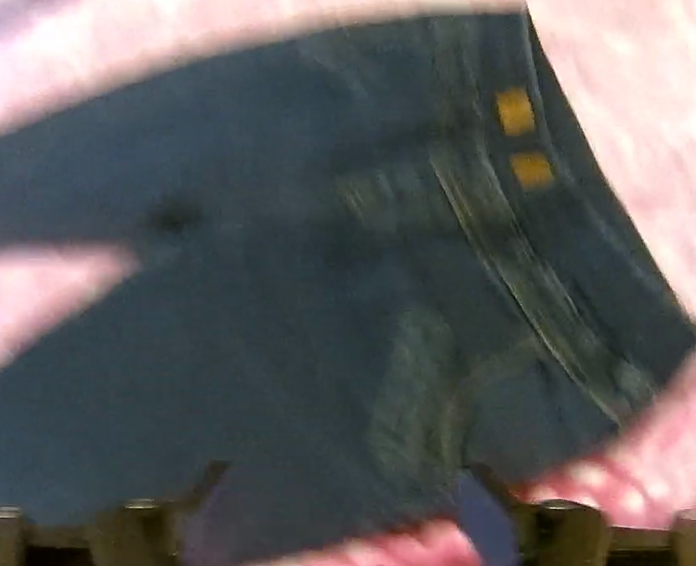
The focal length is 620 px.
camera to the point at (x=75, y=231) longer than camera to the point at (x=61, y=467)? Answer yes or no.

Yes.

How far away does the point at (x=516, y=241) sit from the point where this was shot? Answer in a sentence.

It's about 14.5 inches away.

what depth is the point at (x=503, y=457) at
Tell me briefly.

12.3 inches or so.

Need depth of the point at (x=417, y=317) from the camera. Tell me briefly.

About 14.0 inches from the camera.

At what distance from the camera does the point at (x=506, y=195) appear? Tell me briefly.

Estimated at 15.4 inches.

